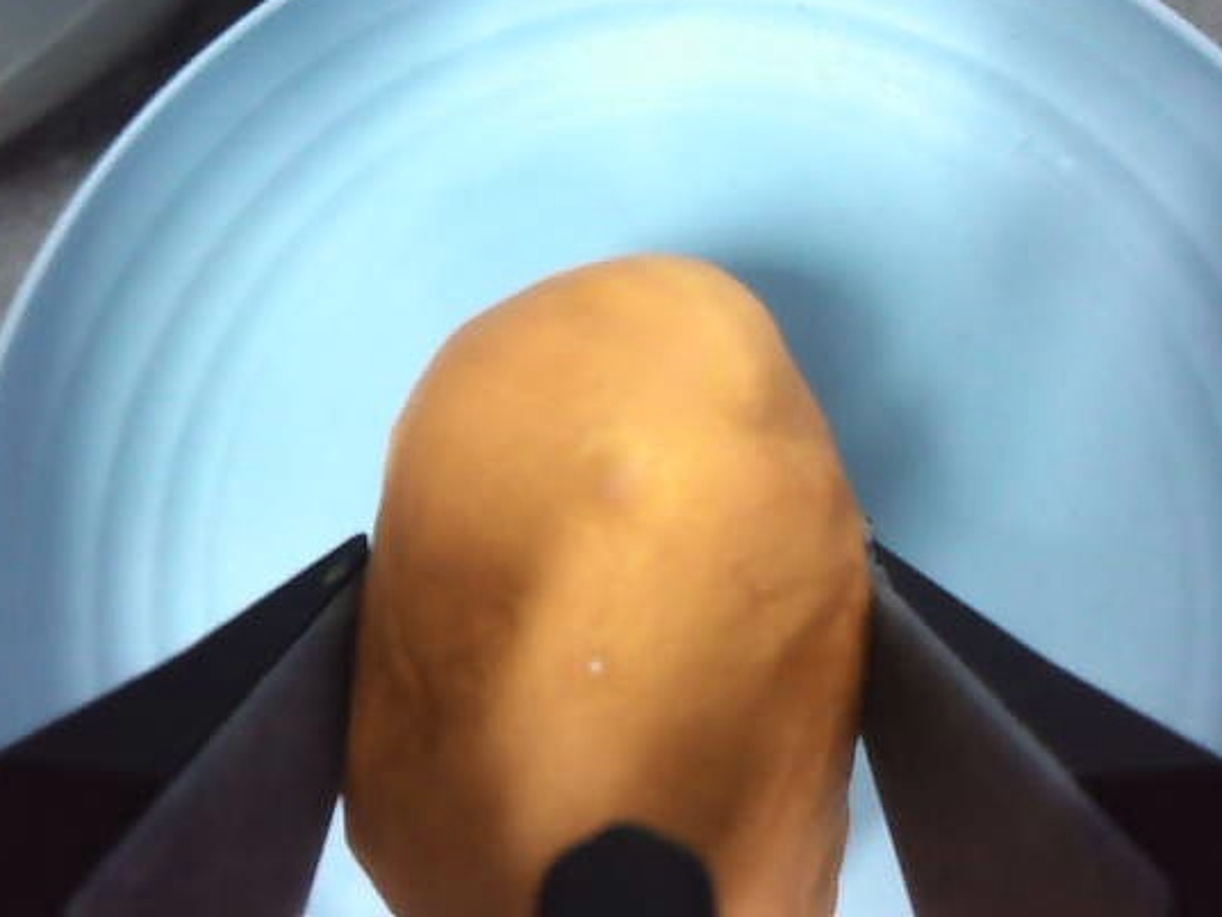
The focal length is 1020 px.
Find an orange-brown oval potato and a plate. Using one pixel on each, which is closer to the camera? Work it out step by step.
Orange-brown oval potato: at (620, 588), depth ~ 9.1 cm
Plate: at (1018, 217), depth ~ 15.5 cm
Compare the depths: 9.1 < 15.5
Answer: orange-brown oval potato
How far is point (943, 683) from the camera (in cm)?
10.1
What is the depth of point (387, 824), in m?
0.097
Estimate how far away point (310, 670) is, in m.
0.105
